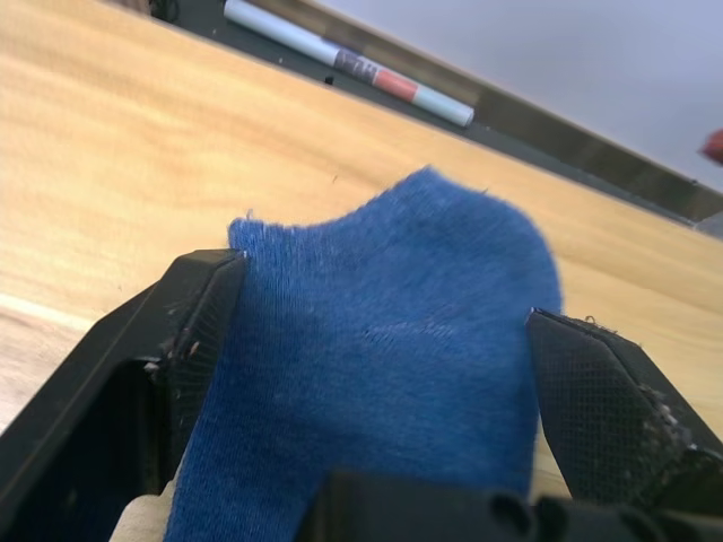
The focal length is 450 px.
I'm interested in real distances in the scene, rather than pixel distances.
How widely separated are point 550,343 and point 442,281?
0.033 meters

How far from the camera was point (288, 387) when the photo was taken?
94 millimetres

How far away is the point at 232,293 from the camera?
8.3cm

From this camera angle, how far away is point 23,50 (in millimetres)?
128

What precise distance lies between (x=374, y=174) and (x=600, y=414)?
0.303 ft

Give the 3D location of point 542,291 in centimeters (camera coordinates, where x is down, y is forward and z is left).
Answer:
(0.5, 11.8, -4.7)

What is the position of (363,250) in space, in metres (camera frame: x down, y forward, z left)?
(-0.006, 0.115, 0.000)

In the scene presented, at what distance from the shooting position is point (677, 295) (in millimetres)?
157

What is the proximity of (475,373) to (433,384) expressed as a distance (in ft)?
0.034

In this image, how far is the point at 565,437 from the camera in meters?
0.084

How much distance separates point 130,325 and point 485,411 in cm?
7.6

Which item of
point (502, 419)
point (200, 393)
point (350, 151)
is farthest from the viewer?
point (350, 151)

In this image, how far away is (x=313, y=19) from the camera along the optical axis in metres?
0.906

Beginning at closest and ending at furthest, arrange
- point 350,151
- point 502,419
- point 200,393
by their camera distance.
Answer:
1. point 200,393
2. point 502,419
3. point 350,151

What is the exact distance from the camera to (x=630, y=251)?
16.1 centimetres

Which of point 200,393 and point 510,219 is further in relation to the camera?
point 510,219

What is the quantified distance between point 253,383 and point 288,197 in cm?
5.8

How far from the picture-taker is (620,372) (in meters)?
0.071

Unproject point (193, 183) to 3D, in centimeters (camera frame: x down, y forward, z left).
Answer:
(-2.5, 12.2, 4.8)

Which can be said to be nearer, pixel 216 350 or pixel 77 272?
pixel 216 350

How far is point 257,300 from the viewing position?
0.325ft

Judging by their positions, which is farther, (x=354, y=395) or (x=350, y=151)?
(x=350, y=151)
